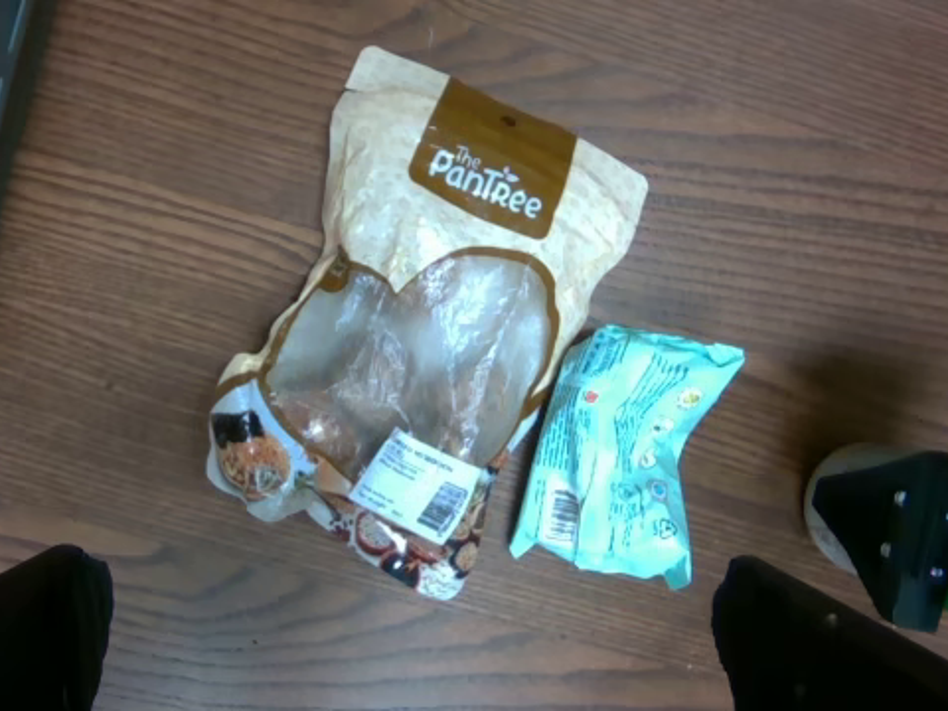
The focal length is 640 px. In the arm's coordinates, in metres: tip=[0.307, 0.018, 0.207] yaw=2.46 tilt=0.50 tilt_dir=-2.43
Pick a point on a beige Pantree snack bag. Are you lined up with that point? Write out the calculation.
Beige Pantree snack bag: pixel (372, 415)
Going straight down, the gripper lands at: (364, 450)
Gap right in the image ≈ 0.004 m
Gap up in the image ≈ 0.015 m
Image right, in the arm's axes = (cos(yaw), sin(yaw)) = (cos(2.46), sin(2.46)) = (-0.777, 0.630)
Image up, in the arm's axes = (-sin(yaw), cos(yaw)) = (-0.630, -0.777)
Move = gap right × image right + gap up × image up = 0.004 × (-0.777, 0.630) + 0.015 × (-0.630, -0.777) = (-0.013, -0.009) m
New position = tip + move = (0.307, 0.018) + (-0.013, -0.009) = (0.294, 0.009) m
Distance to move = √((-0.013)² + (-0.009)²) = 0.016 m
Lined up (within 0.02 m)? 0.016 < 0.02, so yes
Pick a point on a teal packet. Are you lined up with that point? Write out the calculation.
Teal packet: pixel (644, 382)
Going straight down, the gripper lands at: (364, 450)
Gap right in the image ≈ 0.125 m
Gap up in the image ≈ 0.030 m
Image right, in the arm's axes = (cos(yaw), sin(yaw)) = (cos(2.46), sin(2.46)) = (-0.777, 0.630)
Image up, in the arm's axes = (-sin(yaw), cos(yaw)) = (-0.630, -0.777)
Move = gap right × image right + gap up × image up = 0.125 × (-0.777, 0.630) + 0.030 × (-0.630, -0.777) = (-0.116, 0.055) m
New position = tip + move = (0.307, 0.018) + (-0.116, 0.055) = (0.191, 0.073) m
Distance to move = √((-0.116)² + 0.055²) = 0.128 m
Lined up (within 0.02 m)? 0.128 ≥ 0.02, so no
